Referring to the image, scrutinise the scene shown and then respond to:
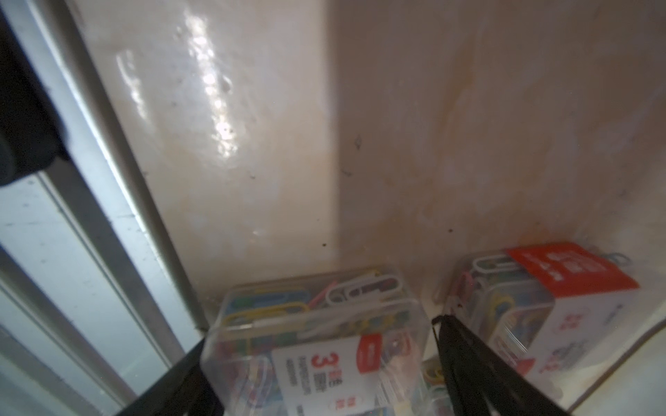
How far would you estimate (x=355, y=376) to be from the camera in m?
0.073

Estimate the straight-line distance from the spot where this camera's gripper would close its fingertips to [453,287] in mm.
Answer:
53

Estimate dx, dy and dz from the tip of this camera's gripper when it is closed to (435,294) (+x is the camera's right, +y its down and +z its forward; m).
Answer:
(0.043, -0.015, 0.006)

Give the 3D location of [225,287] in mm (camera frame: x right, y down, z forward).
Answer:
(-39, 27, 83)

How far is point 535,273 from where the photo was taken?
0.082 metres

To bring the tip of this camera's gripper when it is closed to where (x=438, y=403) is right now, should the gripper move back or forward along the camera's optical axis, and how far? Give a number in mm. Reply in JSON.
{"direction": "forward", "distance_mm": 21}

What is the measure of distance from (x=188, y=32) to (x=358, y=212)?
60mm

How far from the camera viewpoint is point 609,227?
0.324 ft

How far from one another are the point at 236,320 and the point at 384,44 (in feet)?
0.268

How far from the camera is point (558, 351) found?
3.49 inches

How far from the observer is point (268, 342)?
0.215 feet

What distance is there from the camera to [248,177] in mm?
66

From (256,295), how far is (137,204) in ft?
0.139

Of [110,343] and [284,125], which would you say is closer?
[284,125]

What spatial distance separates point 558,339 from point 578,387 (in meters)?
0.162

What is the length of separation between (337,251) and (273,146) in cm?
4.0

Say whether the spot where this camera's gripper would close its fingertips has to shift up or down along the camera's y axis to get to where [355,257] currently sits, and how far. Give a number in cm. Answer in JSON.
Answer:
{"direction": "up", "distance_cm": 3.3}

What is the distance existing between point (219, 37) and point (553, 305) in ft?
0.387

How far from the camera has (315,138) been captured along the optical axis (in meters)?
0.064

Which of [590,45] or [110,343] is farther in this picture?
[110,343]

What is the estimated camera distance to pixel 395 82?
6.0 cm

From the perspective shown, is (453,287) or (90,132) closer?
(90,132)

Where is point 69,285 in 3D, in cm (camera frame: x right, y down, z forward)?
(-8.3, 2.4, 7.3)

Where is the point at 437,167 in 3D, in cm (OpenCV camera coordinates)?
(3.2, -1.1, 7.3)

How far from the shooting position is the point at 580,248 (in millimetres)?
93
